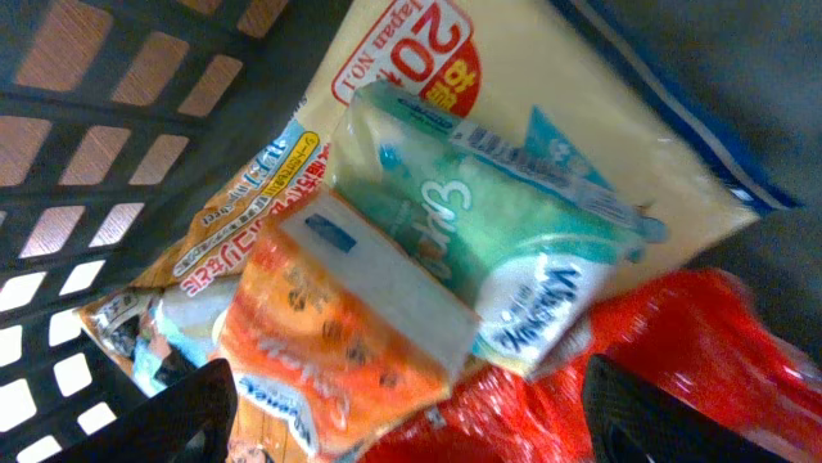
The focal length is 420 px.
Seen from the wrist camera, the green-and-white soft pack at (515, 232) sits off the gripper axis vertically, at 31 millimetres up.
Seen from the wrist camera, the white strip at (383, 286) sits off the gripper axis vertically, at 22 millimetres up.
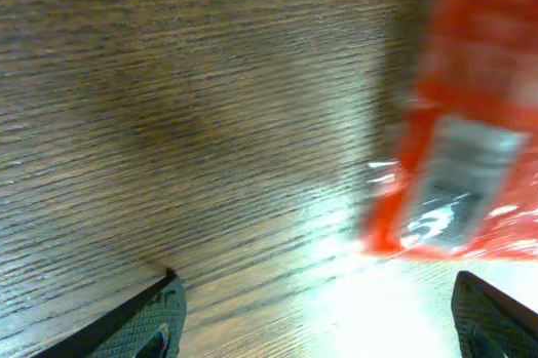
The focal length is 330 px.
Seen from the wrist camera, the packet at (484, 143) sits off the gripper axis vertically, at 30 millimetres up.
